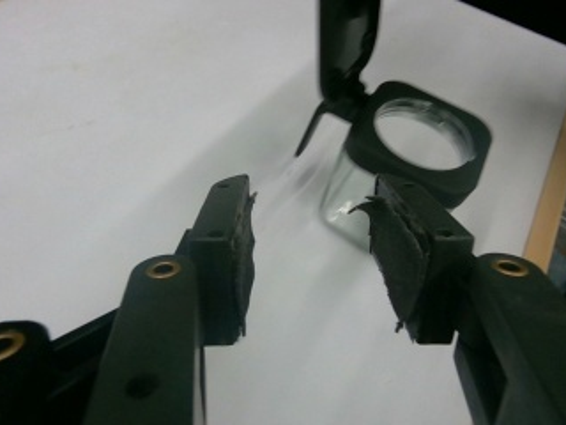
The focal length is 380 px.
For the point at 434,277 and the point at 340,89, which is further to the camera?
the point at 340,89

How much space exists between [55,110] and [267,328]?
22.9 centimetres

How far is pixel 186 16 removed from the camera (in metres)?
0.388

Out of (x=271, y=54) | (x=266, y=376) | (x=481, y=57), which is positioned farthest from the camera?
(x=481, y=57)

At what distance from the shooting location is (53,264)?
0.221m

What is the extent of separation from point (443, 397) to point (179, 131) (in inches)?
9.92

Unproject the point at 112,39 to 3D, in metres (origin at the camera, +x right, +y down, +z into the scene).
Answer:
(-0.157, -0.158, 0.349)

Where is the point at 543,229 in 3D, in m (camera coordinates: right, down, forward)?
(0.210, 0.014, 0.306)

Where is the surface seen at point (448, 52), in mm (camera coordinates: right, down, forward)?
(187, -181, 430)

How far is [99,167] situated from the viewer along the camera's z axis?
265mm

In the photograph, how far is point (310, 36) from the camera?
0.405m

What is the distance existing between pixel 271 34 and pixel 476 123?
0.249 meters

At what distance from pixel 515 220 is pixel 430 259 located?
0.272m

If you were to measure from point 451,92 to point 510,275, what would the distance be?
36.9cm

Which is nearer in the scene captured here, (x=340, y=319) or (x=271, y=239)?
(x=340, y=319)

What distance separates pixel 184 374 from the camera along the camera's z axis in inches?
2.08

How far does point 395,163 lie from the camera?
0.197 metres

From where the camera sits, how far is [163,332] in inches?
2.36

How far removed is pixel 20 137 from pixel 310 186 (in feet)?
0.689

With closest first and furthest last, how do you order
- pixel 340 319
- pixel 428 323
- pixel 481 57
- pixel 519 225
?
pixel 428 323
pixel 340 319
pixel 519 225
pixel 481 57

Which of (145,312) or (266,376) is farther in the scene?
(266,376)

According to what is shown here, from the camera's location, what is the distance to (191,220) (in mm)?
254

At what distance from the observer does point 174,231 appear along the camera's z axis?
247 mm
